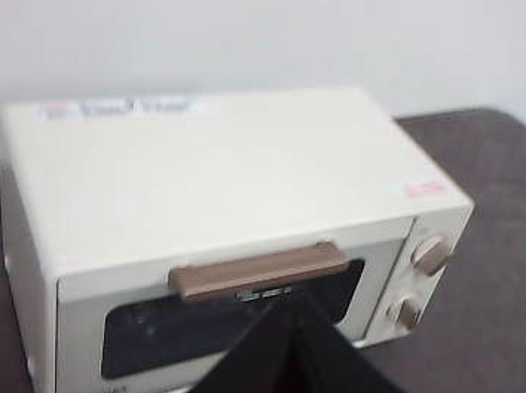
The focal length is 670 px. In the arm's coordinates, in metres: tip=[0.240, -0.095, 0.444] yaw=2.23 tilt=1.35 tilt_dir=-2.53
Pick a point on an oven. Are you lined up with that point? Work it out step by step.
Oven: at (231, 235)
Going straight down, the gripper lands: below the picture
Gap right in the picture ≈ -0.002 m
Gap up in the picture ≈ 0.300 m
Picture right, in the arm's axes = (cos(yaw), sin(yaw)) = (cos(2.23), sin(2.23)) = (-0.612, 0.790)
Picture up, in the arm's axes = (-sin(yaw), cos(yaw)) = (-0.790, -0.612)
Move = gap right × picture right + gap up × picture up = -0.002 × (-0.612, 0.790) + 0.300 × (-0.790, -0.612) = (-0.236, -0.185) m
Goal = tip + move = (0.240, -0.095) + (-0.236, -0.185) = (0.004, -0.280) m
Distance to move = √((-0.236)² + (-0.185)²) = 0.300 m
Lined up (within 0.02 m)? 0.300 ≥ 0.02, so no
